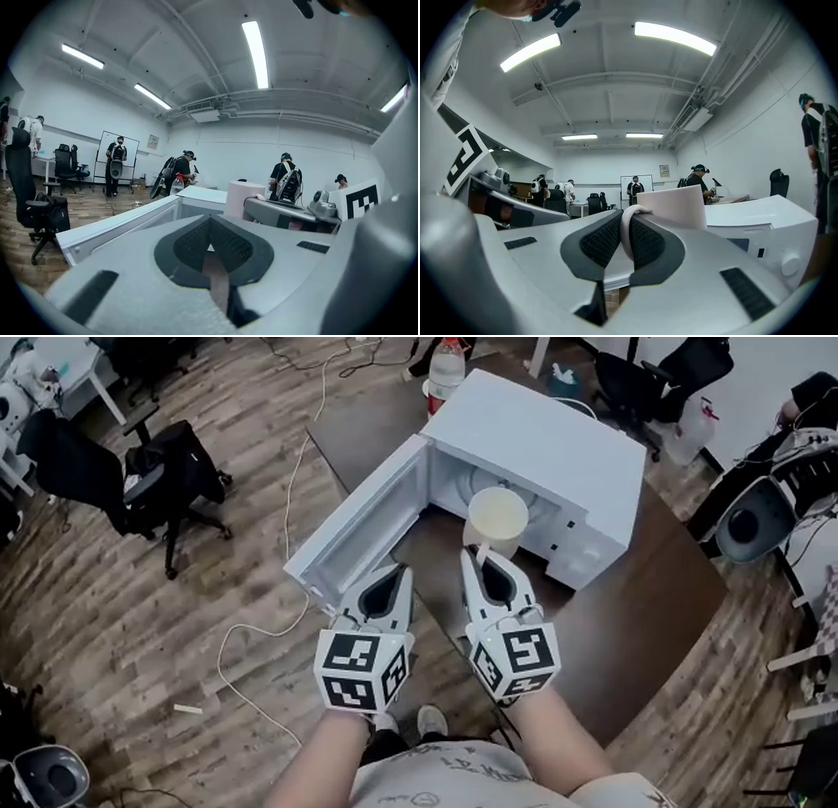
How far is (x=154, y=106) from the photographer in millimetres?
3098

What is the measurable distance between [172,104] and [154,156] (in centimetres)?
221.2

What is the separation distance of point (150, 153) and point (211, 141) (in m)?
2.535

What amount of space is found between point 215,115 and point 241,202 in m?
3.050

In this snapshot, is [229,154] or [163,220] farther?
[229,154]

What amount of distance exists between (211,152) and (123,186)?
339.4cm

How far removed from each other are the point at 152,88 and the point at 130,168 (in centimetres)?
262.5

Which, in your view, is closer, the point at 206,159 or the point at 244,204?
the point at 244,204

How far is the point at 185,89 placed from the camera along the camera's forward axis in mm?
2511

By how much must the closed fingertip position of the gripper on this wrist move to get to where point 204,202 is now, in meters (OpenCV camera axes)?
(-0.028, 0.083, 0.256)

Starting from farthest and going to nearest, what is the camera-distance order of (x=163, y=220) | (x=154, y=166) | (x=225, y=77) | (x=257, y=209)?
(x=154, y=166), (x=225, y=77), (x=163, y=220), (x=257, y=209)

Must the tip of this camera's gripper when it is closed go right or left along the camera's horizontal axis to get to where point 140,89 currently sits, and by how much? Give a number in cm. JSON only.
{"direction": "left", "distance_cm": 169.0}

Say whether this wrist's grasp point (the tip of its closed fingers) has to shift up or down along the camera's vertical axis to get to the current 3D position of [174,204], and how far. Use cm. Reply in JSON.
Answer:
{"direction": "down", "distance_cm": 7.7}

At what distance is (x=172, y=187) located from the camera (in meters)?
0.643

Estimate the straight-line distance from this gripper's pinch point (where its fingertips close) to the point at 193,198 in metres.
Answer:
0.276

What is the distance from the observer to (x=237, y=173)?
104.94 inches

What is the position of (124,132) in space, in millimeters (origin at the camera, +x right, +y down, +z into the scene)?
(-2896, -1160, 2667)

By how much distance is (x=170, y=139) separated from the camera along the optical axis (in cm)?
420.7

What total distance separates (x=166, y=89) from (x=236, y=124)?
2.463 meters

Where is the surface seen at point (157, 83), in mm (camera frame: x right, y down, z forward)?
(-1501, -2422, 2182)

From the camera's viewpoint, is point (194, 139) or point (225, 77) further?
point (194, 139)

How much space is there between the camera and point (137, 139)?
3.125 m

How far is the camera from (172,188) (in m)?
0.643

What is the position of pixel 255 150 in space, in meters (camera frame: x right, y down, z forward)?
(1.250, -0.444, 2.537)

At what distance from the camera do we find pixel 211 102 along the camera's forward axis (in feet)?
7.863

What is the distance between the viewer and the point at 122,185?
2.802 metres

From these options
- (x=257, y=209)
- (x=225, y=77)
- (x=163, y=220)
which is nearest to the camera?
(x=257, y=209)
